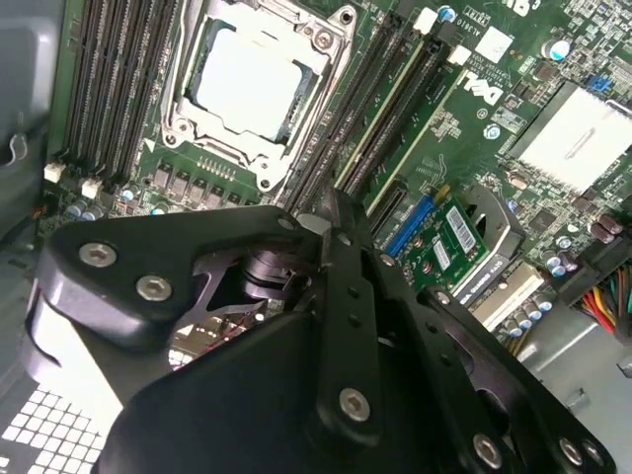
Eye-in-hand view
Do you think pixel (116,111) or pixel (215,219) is closer to the camera? pixel (215,219)
Depth reading at the slot bank at (380,118) in centimetres? roughly 19.9 centimetres
From the camera, how far is the socket at (251,84) in centimetres? roughly 18.8 centimetres
In this picture, how far from the camera is pixel (84,251) in centimetres? roughly 7.3 centimetres
Taking 20 centimetres as the threshold, is pixel (334,269) beyond it from the camera? Reply YES or NO. NO
